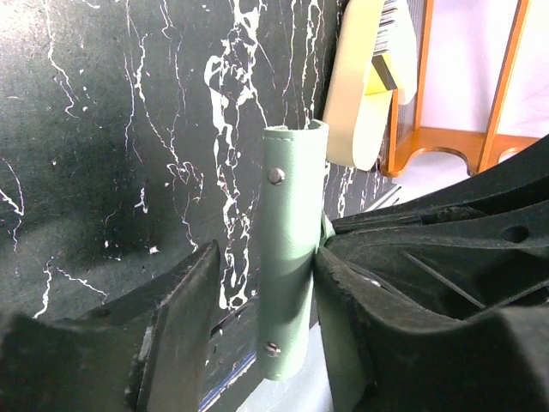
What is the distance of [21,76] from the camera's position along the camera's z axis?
0.136 metres

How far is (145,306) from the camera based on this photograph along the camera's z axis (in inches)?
3.13

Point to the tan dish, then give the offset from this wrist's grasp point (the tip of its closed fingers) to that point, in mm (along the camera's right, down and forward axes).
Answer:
[356,86], offset (90, -141, 187)

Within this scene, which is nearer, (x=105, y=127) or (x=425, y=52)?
(x=105, y=127)

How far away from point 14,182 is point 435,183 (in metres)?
0.752

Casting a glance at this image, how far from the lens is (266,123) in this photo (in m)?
0.285

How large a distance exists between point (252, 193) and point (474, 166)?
0.444m

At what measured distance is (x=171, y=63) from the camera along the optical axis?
19.3cm

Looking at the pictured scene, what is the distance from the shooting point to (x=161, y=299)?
8.5 cm

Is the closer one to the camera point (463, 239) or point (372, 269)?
point (463, 239)

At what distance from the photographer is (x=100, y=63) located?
16.1 centimetres

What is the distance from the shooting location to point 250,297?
327 millimetres

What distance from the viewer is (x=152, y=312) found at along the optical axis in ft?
0.248

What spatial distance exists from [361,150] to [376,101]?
74mm

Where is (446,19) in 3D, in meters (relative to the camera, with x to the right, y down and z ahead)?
(0.310, -0.329, 0.579)

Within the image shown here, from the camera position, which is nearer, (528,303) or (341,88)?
(528,303)

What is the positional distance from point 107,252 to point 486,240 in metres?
0.187

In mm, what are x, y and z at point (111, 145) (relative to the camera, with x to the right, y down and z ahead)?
(-82, -33, 175)
